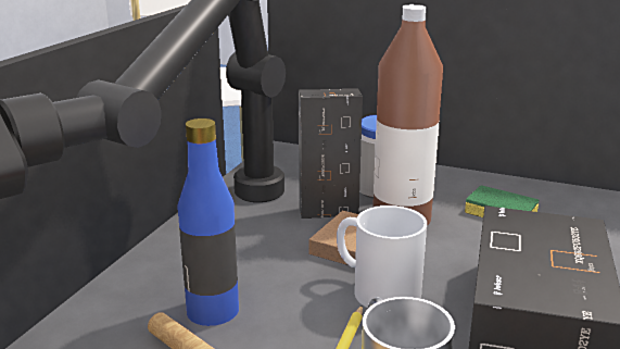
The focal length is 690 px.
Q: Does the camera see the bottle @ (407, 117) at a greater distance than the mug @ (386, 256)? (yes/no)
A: yes
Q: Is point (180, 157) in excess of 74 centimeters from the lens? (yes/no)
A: yes
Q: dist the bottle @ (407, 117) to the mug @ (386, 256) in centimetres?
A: around 22.6 centimeters
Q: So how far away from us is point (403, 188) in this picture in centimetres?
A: around 96.1 centimeters
